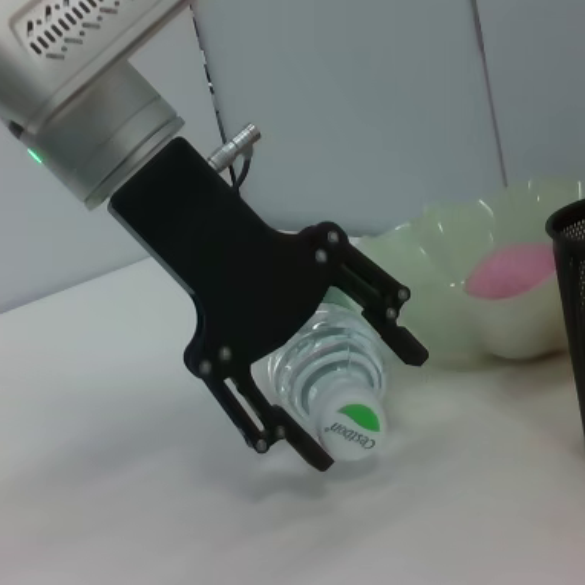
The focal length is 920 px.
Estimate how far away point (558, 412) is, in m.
0.446
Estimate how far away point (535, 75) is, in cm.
63.8
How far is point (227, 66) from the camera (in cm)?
94.8
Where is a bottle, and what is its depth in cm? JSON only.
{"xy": [328, 371], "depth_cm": 43.0}
